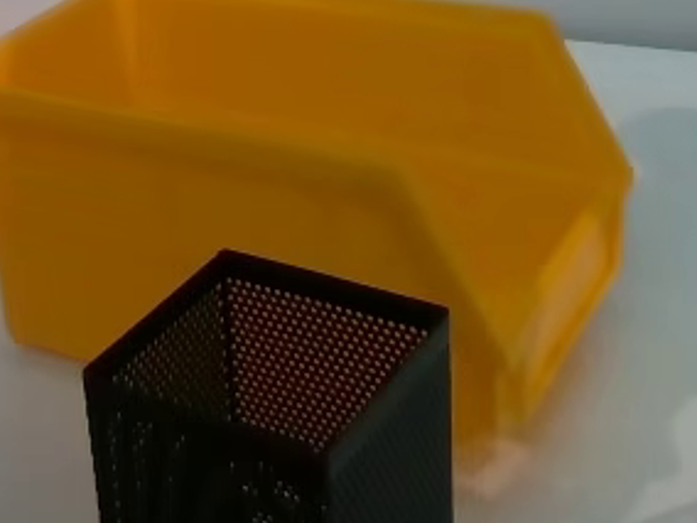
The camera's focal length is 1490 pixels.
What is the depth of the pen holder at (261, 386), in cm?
39.3
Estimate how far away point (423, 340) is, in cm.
37.7
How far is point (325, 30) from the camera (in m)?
0.590
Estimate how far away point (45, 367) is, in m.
0.575
